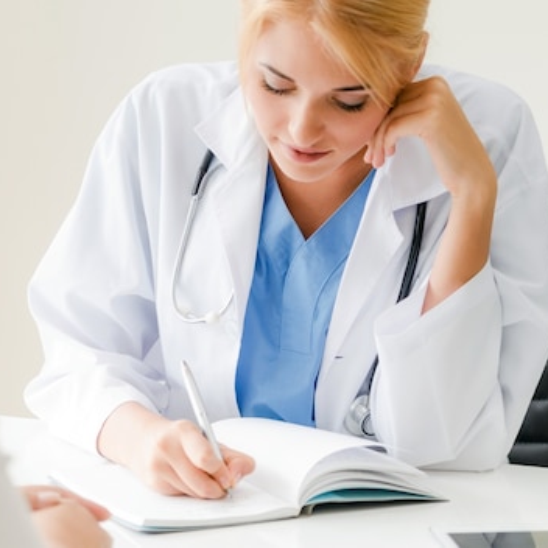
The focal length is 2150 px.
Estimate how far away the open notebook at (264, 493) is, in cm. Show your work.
Opposite edges: (49, 442), (442, 500)
True size ≈ 29.0 cm
Apparent size = sqrt((442 - 49)^2 + (500 - 442)^2) = 397 px
Distance = focal length * true size / apparent size = 2150 * 29.0 / 397 = 157.1 cm
